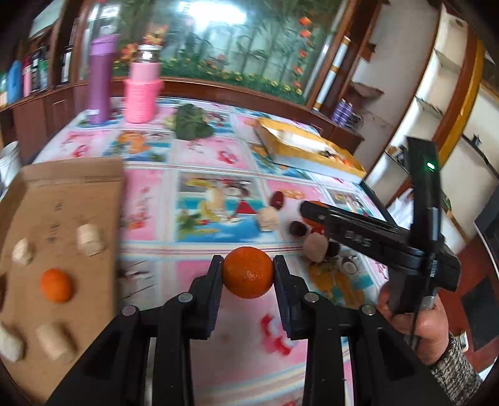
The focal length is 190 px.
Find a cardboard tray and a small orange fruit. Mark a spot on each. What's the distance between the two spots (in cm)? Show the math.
Cardboard tray: pixel (90, 195), depth ~ 18.6 cm
Small orange fruit: pixel (248, 268), depth ~ 10.2 cm
Gap across the image ~ 21.1 cm
Depth gap = 18.6 - 10.2 = 8.4 cm
Straight-line distance = sqrt(gap across the image**2 + depth gap**2) = sqrt(21.1**2 + 8.4**2) = 22.7 cm
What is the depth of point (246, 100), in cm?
116.2
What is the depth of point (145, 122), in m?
0.367
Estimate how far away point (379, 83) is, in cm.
117.3
